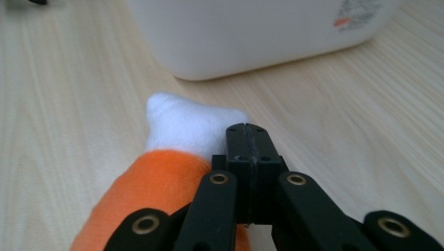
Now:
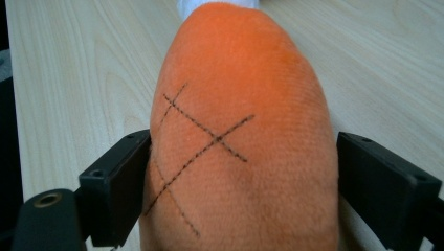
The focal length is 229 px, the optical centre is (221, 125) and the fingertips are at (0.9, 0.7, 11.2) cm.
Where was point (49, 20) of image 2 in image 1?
out of view
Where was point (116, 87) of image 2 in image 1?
[28, 177]
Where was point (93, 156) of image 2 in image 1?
out of view
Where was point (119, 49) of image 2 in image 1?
[42, 126]
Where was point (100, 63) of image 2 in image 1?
[17, 141]
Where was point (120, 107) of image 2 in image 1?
[27, 205]
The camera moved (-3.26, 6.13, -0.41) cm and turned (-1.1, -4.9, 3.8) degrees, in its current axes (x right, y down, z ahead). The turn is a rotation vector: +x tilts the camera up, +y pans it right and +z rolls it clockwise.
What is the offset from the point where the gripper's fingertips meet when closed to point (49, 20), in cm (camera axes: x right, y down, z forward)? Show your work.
In image 1: out of view, so can't triangulate
Depth ≈ 20.2 cm
Right of the camera ≈ -15.4 cm
Down from the camera ≈ -9.4 cm
From the fingertips = (right, down, depth) - fingertips = (-15.4, -9.4, 20.2) - (0.9, 0.7, 11.2) = (-16.3, -10.1, 9.0) cm
Between the fingers? no
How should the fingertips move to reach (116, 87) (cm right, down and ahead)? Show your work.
In image 1: (28, 177)
Lens distortion: small
Without the rotation = (28, 177) rotated by (1.1, 4.9, -3.8) degrees = (63, 180)
Disparity in y = 180 - 87 = 93 px
Pixels from centre = 180 - 125 = 55 px
Depth = (focal length · move down - pixels from centre · move ahead) / disparity = (229 · 6.13 - 55 · (-0.41)) / 93 = (1403.77 - (-22.55)) / 93 = 1426.32 / 93 = 15.3 cm
Right of the camera = (x - centre x) · depth / focal length = (116 - 221) · 15.3 / 229 = -7.0 cm
Down from the camera = (y - centre y) · depth / focal length = (87 - 125) · 15.3 / 229 = -2.5 cm
From the fingertips = (right, down, depth) - fingertips = (-7.0, -2.5, 15.3) - (0.9, 0.7, 11.2) = (-7.9, -3.2, 4.1) cm
Between the fingers? no
